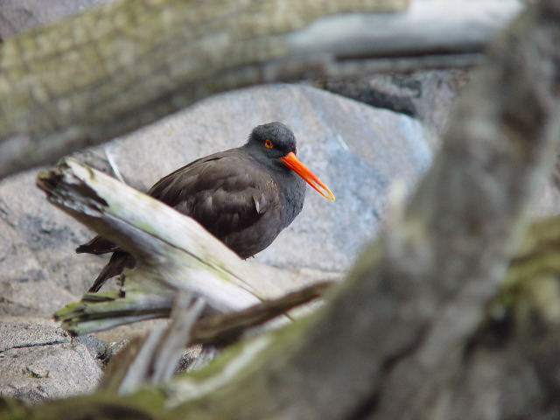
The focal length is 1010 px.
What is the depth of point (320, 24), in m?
0.763
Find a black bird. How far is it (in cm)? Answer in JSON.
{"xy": [232, 196], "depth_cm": 124.2}
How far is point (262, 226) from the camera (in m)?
1.256
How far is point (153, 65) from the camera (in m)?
0.772
